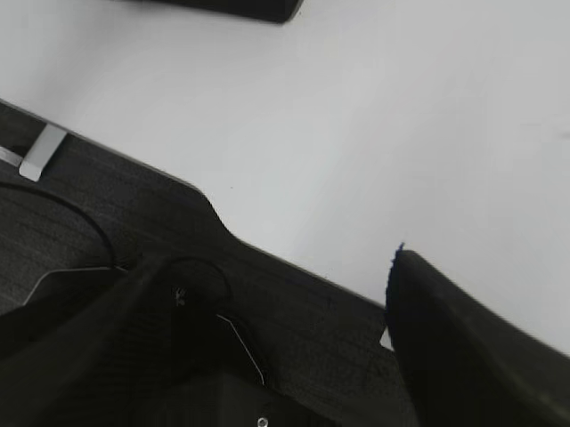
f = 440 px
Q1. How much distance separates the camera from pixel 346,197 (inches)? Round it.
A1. I'd say 13in.

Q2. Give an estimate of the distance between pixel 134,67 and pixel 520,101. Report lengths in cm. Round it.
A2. It's about 31cm.

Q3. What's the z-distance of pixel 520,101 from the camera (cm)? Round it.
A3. That's 34cm.

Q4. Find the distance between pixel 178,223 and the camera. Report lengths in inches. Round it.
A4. It's about 42in away.

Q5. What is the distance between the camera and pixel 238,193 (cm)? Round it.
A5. Somewhere near 33cm.

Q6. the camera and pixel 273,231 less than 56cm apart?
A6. Yes.

